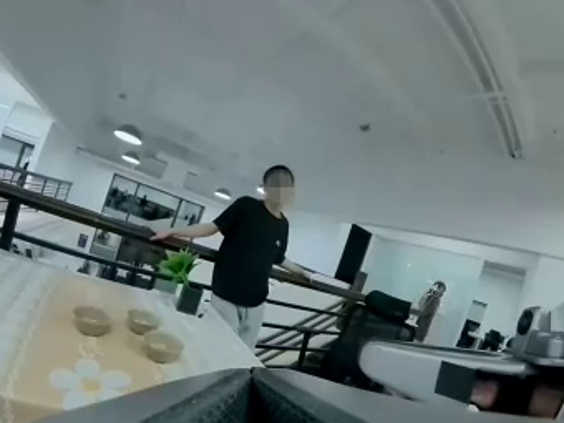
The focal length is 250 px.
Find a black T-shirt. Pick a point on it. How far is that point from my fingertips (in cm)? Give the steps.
Where the fingertips would meet: pixel (265, 360), depth ≈ 11.0 cm
Black T-shirt: pixel (256, 238), depth ≈ 143.0 cm
Ahead = object depth - fingertip depth = 143.0 - 11.0 = 132.0 cm
Right of the fingertips ≈ 3.9 cm
Down from the fingertips ≈ -9.1 cm
Total distance = sqrt(ahead^2 + right^2 + down^2) = sqrt(132.0^2 + 3.9^2 + (-9.1)^2) = 132.4 cm
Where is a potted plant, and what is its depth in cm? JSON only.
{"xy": [175, 269], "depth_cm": 98.6}
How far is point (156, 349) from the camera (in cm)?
63.6
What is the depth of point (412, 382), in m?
0.120
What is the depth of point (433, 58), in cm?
191.9
